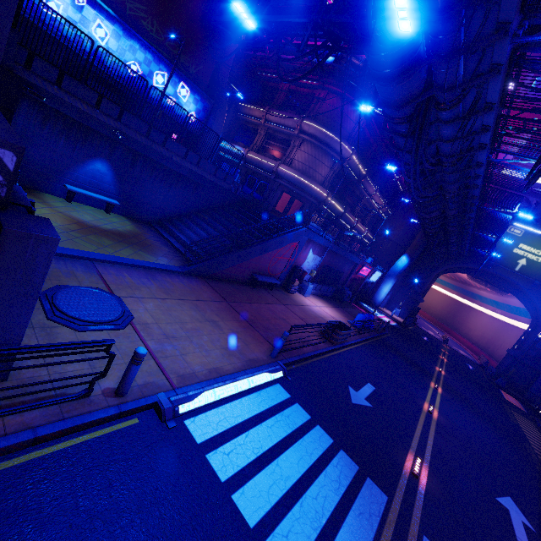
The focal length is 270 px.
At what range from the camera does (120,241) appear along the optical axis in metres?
12.2

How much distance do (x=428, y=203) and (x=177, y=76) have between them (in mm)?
20604

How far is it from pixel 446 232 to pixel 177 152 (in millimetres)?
26791

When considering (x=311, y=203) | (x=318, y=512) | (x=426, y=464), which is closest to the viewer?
(x=318, y=512)

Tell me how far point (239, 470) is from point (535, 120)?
15.5m

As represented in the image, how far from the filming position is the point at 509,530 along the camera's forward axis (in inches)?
315

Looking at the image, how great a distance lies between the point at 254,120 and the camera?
96.9 ft

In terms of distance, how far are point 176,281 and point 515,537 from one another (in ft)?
45.4

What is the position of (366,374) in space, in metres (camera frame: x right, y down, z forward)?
(4.77, 5.20, 13.46)

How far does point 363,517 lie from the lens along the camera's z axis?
585 centimetres

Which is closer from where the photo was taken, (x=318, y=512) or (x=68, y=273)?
(x=318, y=512)

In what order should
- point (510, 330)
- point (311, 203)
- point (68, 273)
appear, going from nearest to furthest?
point (68, 273)
point (311, 203)
point (510, 330)

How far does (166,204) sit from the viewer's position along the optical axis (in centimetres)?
1741

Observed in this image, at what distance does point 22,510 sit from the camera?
3.40m

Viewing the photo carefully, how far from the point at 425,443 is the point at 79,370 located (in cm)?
1172

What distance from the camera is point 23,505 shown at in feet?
11.3

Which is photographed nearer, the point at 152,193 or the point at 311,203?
the point at 152,193

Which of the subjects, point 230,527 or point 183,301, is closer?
point 230,527

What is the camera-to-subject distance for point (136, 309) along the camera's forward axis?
26.9 ft

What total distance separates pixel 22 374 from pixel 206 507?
390 cm

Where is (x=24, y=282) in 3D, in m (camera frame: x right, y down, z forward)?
(-3.59, 0.18, 3.96)

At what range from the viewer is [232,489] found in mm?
4973

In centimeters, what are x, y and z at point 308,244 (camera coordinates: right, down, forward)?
(277, -190, 1995)
